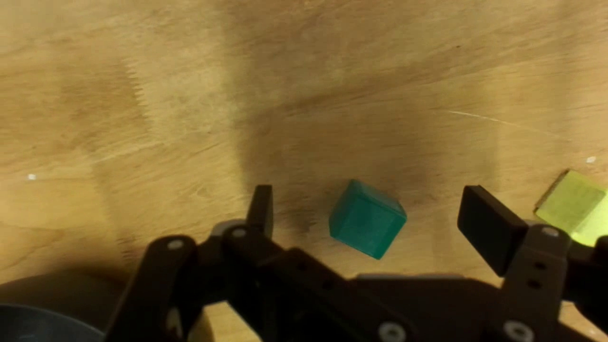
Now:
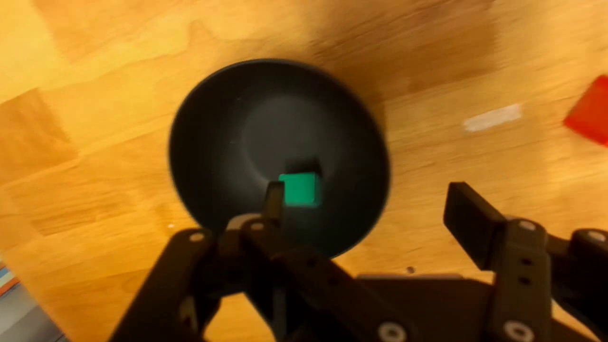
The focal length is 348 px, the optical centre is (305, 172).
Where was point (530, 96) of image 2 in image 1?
hidden
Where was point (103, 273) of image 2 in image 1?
out of view
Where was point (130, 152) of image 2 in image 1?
out of view
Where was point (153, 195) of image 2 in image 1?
out of view
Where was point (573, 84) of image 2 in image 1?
hidden
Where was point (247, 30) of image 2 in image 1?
[40, 214]
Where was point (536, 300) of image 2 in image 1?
on the gripper
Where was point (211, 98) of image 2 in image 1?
out of view
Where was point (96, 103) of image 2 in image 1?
out of view
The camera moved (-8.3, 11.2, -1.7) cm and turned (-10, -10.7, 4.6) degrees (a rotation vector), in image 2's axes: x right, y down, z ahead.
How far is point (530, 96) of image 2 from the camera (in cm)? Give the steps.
In image 1: hidden, so can't triangulate
Estimated depth: about 26.5 cm
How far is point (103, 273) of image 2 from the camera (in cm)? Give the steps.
In image 1: out of view, so can't triangulate
Estimated depth: about 44.9 cm
